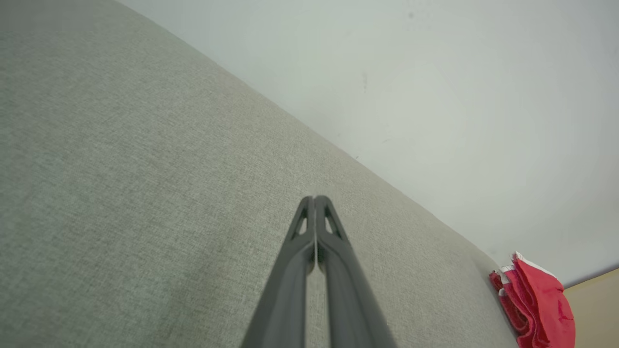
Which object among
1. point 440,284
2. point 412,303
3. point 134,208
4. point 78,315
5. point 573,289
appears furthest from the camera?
point 573,289

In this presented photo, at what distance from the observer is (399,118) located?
64.0 cm

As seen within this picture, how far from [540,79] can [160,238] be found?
85.6cm

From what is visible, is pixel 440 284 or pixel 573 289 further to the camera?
pixel 573 289

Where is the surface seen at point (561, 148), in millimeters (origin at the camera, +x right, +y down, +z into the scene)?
(755, -107, 683)

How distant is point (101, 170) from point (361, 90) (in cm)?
57.4

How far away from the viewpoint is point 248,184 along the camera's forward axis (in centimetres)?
20.5

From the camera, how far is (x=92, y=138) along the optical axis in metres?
0.148

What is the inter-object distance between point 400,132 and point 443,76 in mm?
167

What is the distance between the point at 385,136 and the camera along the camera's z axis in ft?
2.199

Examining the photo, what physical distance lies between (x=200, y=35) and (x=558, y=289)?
0.897m

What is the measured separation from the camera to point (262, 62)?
1.848ft

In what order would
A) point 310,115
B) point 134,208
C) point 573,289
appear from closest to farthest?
point 134,208 < point 310,115 < point 573,289

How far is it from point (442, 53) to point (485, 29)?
0.329ft

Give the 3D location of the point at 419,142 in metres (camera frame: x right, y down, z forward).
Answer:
(0.308, -0.120, 0.680)

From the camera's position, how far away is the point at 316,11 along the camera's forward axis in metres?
0.504

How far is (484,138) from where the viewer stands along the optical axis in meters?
0.669

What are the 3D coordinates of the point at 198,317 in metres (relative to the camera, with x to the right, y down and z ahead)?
(-0.062, 0.073, 0.126)

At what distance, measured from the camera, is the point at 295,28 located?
0.522 m

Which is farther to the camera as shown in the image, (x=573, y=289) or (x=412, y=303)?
(x=573, y=289)

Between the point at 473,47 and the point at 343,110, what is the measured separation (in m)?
0.333

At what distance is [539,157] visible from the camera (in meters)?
0.701

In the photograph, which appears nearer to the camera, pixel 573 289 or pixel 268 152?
pixel 268 152
